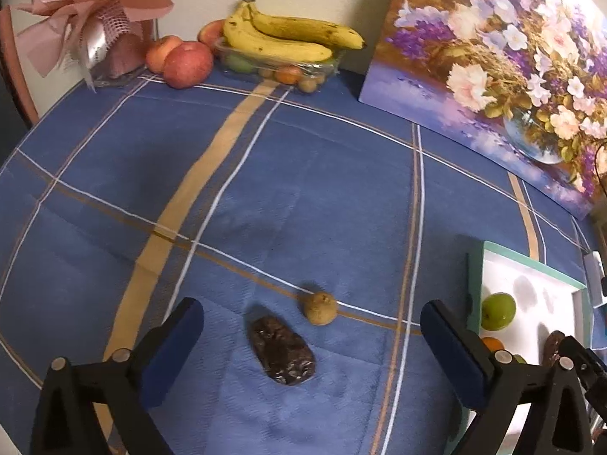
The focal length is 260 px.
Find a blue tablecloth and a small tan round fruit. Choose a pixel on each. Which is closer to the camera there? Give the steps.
Blue tablecloth: pixel (305, 187), depth ≈ 26.0 cm
Small tan round fruit: pixel (320, 308), depth ≈ 18.5 cm
Depths: 18.5 < 26.0
Closer to the camera: small tan round fruit
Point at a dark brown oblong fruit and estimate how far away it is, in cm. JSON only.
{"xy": [282, 349], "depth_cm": 16.2}
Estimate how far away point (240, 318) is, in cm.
19.0
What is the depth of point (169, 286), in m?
0.190
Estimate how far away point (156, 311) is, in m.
0.177
